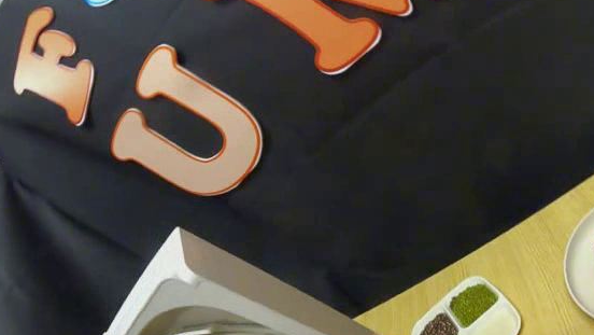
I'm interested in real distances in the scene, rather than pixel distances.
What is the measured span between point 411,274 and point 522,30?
0.598 m

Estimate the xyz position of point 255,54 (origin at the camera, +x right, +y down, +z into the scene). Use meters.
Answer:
(-0.067, -0.212, 0.534)

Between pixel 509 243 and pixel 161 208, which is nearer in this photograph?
pixel 509 243

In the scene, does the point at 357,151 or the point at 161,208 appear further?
the point at 161,208

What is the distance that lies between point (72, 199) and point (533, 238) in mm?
1042

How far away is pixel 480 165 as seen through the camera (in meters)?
0.539

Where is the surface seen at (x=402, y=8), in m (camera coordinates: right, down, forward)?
(0.144, -0.279, 0.446)

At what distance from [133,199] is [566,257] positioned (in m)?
0.840

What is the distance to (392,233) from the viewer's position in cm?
65.0

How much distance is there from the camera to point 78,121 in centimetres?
67.2

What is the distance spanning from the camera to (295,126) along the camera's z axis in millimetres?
585

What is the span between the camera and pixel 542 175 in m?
0.510

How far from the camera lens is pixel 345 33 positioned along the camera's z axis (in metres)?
0.488

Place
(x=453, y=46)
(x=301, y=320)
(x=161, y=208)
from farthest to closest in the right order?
1. (x=161, y=208)
2. (x=453, y=46)
3. (x=301, y=320)

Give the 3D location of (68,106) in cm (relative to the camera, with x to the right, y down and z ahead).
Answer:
(-51.2, -20.0, 65.8)

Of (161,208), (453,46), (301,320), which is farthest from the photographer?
(161,208)

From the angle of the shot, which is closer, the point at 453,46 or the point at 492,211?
the point at 453,46

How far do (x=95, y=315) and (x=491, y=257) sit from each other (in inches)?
35.61

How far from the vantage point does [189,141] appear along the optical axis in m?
0.644

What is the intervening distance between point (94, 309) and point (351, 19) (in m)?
0.901

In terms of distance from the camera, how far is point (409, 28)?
463mm

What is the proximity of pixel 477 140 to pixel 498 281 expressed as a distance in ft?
0.858

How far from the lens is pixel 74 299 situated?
69.5 cm
